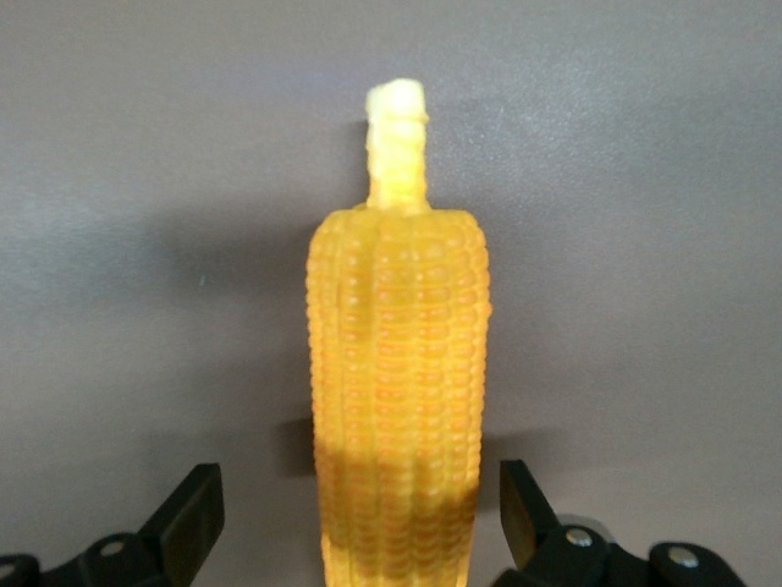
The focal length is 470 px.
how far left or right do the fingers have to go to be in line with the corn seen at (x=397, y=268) Should be 11 millimetres to the right.
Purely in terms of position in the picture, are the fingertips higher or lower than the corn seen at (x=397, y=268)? The fingertips are lower in the picture.
